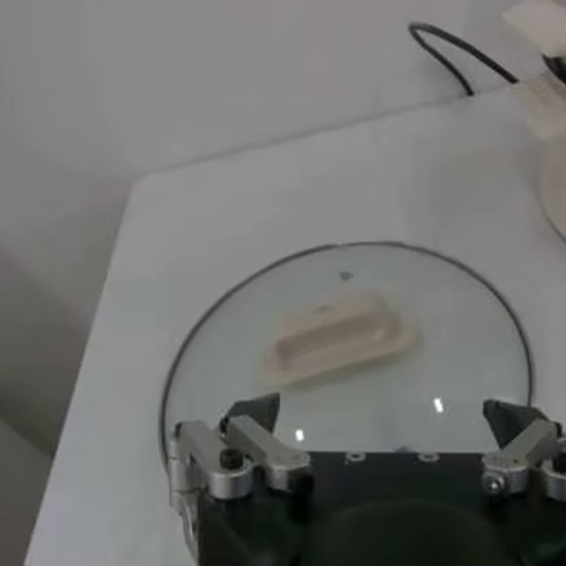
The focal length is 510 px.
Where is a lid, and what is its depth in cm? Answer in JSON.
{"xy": [369, 329], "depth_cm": 36.4}
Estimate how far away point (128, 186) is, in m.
0.65
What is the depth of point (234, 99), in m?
0.61
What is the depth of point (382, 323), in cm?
36.3
